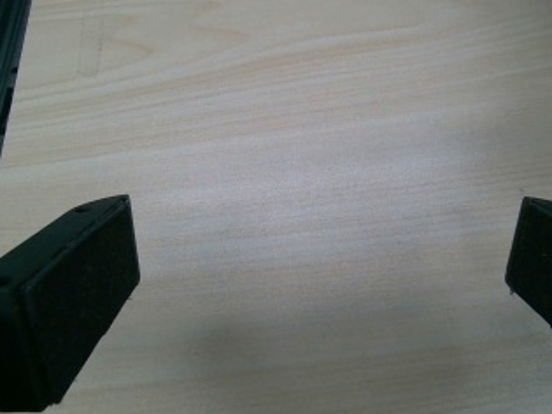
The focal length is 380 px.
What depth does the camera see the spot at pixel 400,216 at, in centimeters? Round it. About 13 cm.
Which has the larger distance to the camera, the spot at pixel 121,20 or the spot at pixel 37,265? The spot at pixel 121,20.
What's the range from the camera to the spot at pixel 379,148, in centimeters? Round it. About 14 cm.
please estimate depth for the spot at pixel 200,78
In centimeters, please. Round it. About 16 cm.
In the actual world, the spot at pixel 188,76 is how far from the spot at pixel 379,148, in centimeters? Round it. About 8 cm.
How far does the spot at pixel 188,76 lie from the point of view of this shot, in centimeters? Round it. About 16 cm.
